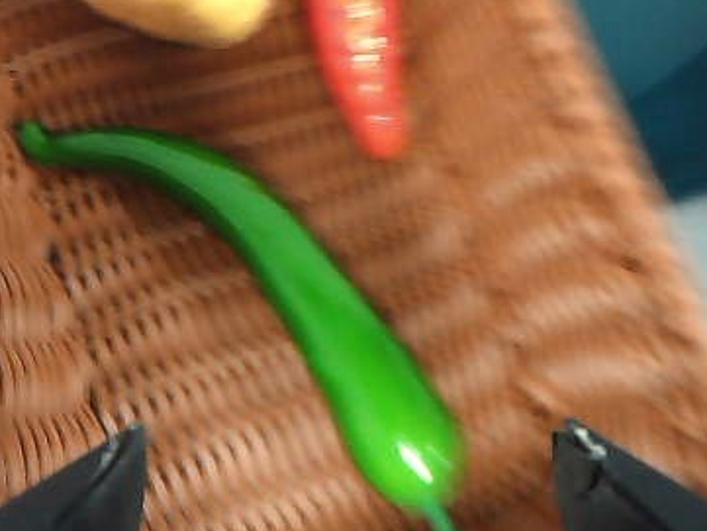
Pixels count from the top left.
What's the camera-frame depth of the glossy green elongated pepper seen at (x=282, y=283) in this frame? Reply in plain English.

Along the camera's viewing axis, the glossy green elongated pepper seen at (x=282, y=283) is 10.2 inches out.

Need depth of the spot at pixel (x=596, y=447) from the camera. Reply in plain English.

Relative to the camera, the spot at pixel (x=596, y=447) sits at a depth of 4.7 inches.

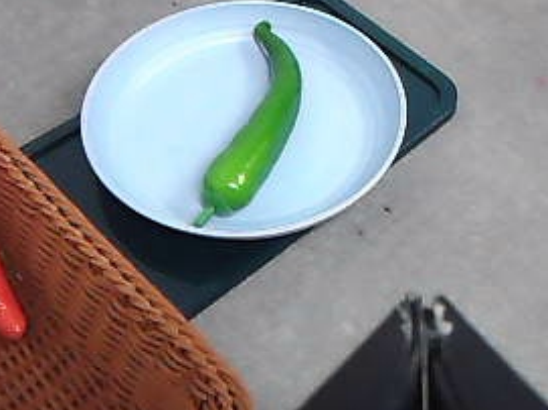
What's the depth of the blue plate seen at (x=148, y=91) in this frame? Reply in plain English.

Along the camera's viewing axis, the blue plate seen at (x=148, y=91) is 25.1 inches out.

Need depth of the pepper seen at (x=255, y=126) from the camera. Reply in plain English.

Relative to the camera, the pepper seen at (x=255, y=126) sits at a depth of 23.2 inches.

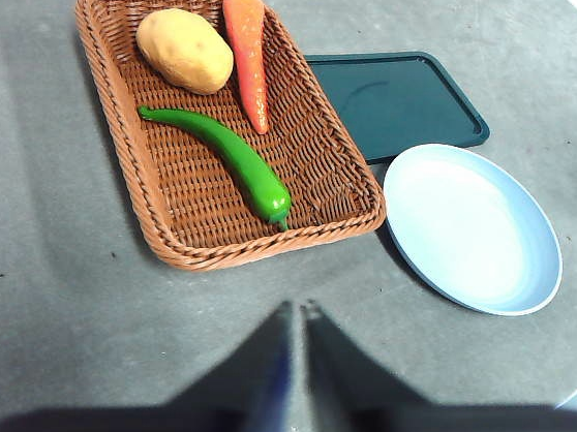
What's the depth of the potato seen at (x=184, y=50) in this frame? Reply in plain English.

Along the camera's viewing axis, the potato seen at (x=184, y=50) is 16.4 inches out.

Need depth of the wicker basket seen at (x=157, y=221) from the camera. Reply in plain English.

Relative to the camera, the wicker basket seen at (x=157, y=221) sits at a depth of 12.3 inches.

